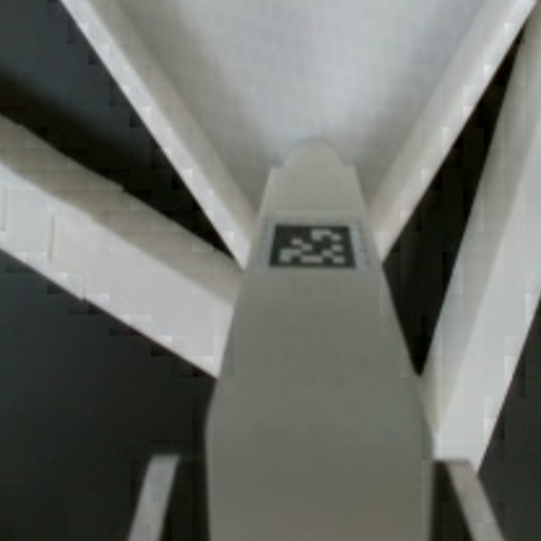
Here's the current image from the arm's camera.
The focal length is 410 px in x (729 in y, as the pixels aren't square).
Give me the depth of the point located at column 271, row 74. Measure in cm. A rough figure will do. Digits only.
18
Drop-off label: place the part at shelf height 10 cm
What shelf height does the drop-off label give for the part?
10 cm
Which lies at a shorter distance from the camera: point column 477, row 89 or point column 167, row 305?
point column 477, row 89
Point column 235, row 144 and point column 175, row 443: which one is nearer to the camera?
point column 235, row 144
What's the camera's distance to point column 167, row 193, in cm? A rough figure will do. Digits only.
19
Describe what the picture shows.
A pale tapered part bearing a small black-and-white square-patterned marker is seen up close, with white beams angling outward against a dark background.
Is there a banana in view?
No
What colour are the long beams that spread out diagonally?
White
